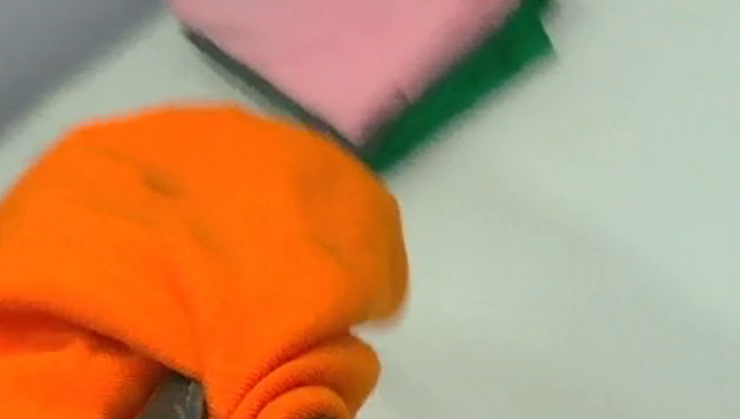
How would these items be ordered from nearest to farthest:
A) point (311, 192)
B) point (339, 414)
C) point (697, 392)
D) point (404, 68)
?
point (339, 414), point (311, 192), point (697, 392), point (404, 68)

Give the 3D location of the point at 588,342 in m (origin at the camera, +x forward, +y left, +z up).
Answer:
(0.546, -0.131, -0.082)

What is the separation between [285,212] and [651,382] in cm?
43.2

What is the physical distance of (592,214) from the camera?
592 mm

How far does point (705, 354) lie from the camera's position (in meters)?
0.529

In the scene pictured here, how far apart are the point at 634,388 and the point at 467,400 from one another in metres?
0.096

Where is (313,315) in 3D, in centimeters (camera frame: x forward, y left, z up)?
(12.7, 0.9, -1.6)

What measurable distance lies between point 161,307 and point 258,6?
0.566 m

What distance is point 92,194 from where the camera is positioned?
0.480 ft

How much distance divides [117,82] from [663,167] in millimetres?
459

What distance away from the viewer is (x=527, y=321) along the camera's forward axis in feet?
1.840

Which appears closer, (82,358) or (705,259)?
(82,358)

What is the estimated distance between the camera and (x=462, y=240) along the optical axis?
1.974 ft

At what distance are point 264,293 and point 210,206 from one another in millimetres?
23

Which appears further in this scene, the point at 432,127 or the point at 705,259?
the point at 432,127

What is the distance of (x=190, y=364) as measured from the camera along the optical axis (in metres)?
0.123

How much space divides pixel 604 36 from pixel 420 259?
224 millimetres

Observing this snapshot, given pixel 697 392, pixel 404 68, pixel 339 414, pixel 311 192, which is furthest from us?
pixel 404 68

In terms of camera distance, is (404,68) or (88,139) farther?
(404,68)

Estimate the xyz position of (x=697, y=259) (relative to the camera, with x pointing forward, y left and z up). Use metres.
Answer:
(0.561, -0.199, -0.032)

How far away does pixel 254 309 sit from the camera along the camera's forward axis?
0.418 ft

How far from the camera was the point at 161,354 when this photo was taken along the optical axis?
12.3 centimetres

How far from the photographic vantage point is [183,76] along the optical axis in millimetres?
745
